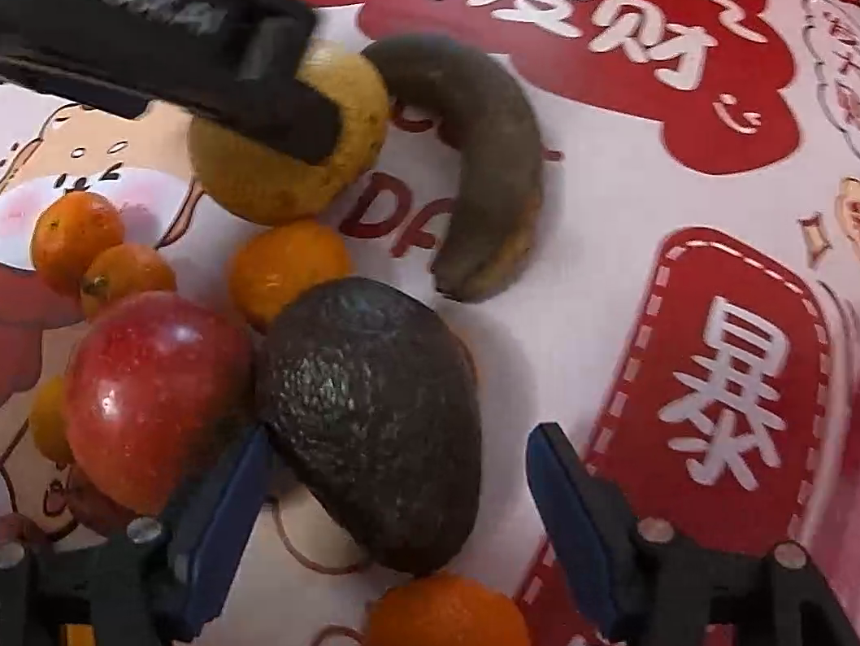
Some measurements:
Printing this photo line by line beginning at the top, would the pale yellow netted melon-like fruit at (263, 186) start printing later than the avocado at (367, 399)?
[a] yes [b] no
b
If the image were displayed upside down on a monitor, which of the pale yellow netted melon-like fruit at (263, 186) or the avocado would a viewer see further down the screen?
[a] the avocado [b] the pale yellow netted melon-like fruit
b
